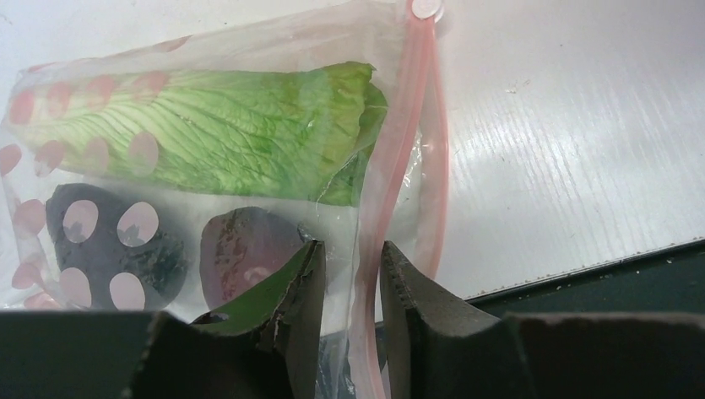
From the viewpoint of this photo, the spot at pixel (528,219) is 20.1 centimetres away.
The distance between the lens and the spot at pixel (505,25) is 20.1 centimetres.
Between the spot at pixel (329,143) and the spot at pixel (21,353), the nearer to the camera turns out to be the spot at pixel (21,353).
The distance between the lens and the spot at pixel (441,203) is 21.4 centimetres.
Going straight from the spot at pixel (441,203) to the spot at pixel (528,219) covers 4.7 centimetres.
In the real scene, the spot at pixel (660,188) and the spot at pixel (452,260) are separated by 10.9 centimetres, point to point.
